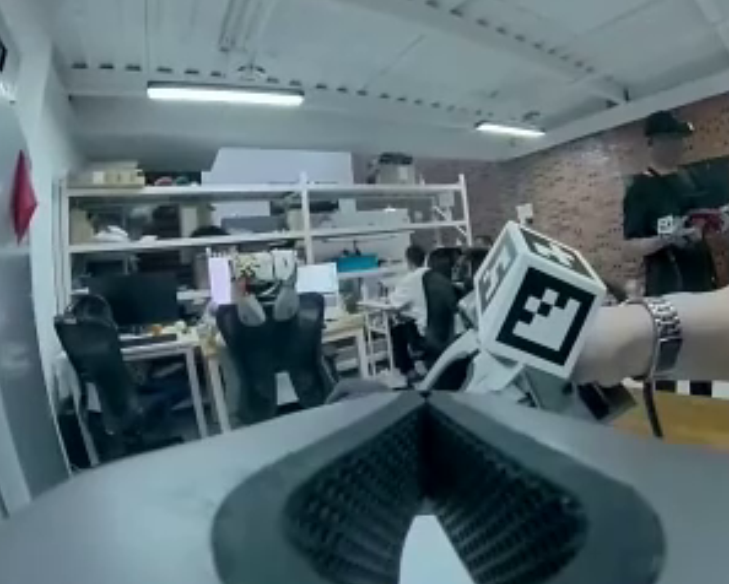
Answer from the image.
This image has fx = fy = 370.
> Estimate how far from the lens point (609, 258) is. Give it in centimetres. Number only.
419.8
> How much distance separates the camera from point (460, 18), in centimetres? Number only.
220.3
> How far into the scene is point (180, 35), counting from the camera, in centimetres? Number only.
223.9
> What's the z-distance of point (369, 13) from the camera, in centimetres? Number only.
194.2
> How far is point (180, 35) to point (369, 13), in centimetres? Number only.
145.1
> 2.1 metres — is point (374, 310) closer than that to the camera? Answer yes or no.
No
